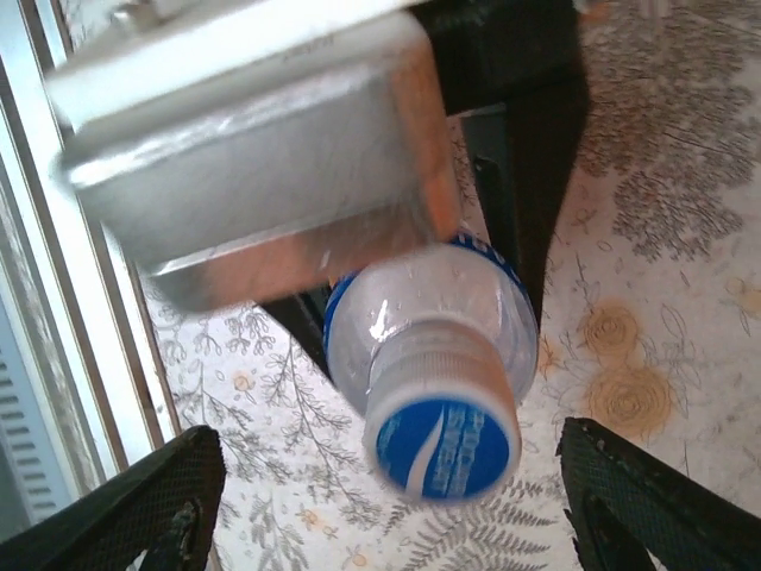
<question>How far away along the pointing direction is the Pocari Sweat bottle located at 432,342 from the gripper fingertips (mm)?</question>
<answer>It's 11 mm.</answer>
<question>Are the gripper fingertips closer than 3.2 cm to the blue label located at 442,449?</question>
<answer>Yes.</answer>
